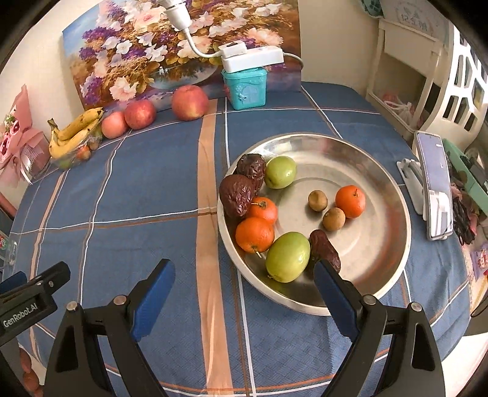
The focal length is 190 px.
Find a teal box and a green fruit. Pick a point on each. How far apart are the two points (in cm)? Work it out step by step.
Teal box: at (244, 86), depth ~ 29.6 cm
Green fruit: at (288, 255), depth ~ 15.3 cm
Gap across the image ~ 27.2 cm
Depth gap = 29.6 - 15.3 = 14.3 cm
Total distance = sqrt(gap across the image**2 + depth gap**2) = sqrt(27.2**2 + 14.3**2) = 30.7 cm
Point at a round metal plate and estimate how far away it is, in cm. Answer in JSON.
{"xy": [371, 244], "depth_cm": 18.0}
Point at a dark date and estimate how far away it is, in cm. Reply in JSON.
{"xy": [321, 247], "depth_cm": 16.5}
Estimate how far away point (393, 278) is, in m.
0.129
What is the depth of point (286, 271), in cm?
15.1
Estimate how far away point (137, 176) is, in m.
0.266
